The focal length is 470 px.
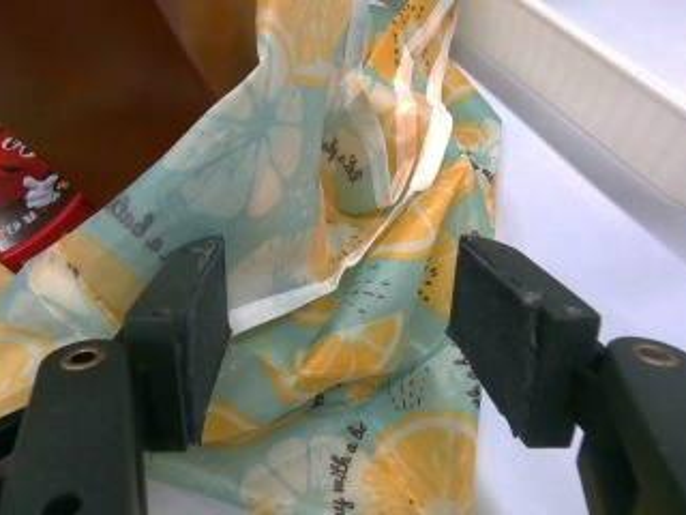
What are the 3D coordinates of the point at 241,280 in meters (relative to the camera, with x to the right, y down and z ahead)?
(-0.025, 0.006, 0.114)

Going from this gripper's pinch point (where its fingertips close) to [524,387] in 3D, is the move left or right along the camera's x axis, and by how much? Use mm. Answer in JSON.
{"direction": "right", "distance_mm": 28}

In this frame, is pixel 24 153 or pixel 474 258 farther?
pixel 24 153

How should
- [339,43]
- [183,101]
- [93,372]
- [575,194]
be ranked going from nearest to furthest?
[93,372], [183,101], [339,43], [575,194]

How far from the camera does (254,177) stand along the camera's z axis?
99mm

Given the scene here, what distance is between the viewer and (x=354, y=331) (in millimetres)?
123

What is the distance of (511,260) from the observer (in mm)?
90

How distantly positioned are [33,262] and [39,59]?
0.146ft

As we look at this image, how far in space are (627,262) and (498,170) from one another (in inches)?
2.28

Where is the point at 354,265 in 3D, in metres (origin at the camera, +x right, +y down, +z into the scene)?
(0.003, 0.002, 0.138)

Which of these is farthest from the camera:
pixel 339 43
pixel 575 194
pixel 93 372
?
pixel 575 194

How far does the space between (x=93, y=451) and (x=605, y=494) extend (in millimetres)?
68

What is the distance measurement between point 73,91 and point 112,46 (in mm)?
13

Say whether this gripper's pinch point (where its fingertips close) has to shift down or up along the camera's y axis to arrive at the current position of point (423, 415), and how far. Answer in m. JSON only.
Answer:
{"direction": "down", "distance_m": 0.040}

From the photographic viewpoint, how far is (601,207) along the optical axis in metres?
0.18

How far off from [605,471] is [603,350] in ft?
0.06

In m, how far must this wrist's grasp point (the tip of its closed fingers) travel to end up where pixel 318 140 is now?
0.04

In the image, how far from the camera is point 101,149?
0.310 ft

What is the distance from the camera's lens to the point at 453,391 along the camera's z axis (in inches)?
5.55

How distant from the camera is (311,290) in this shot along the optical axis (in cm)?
12.8

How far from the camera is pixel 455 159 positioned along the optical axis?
0.16 m

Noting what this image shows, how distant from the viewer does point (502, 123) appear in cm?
20.6

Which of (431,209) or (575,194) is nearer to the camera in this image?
(431,209)

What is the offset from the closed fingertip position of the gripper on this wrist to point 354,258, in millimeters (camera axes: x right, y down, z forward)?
(2, -6, 28)

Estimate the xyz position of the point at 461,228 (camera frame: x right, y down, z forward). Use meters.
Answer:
(0.036, -0.009, 0.144)

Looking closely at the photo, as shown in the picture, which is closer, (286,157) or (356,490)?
(286,157)

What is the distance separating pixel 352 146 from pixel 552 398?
0.318 ft
